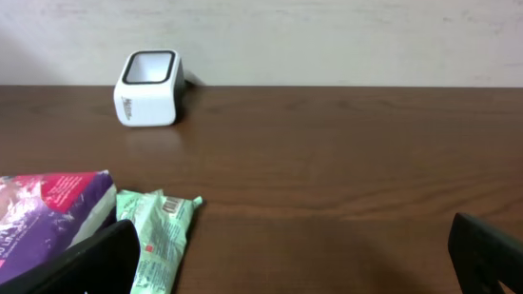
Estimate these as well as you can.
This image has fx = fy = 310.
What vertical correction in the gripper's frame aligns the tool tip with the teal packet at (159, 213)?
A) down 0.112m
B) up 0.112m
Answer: A) down 0.112m
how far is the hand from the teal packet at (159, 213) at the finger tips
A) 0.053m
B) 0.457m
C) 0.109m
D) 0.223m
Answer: D) 0.223m
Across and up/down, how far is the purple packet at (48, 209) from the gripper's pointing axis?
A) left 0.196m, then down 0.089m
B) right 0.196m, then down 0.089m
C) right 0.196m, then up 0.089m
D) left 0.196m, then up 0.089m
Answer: A) left 0.196m, then down 0.089m
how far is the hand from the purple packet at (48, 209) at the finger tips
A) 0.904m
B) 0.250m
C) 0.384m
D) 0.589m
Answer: B) 0.250m
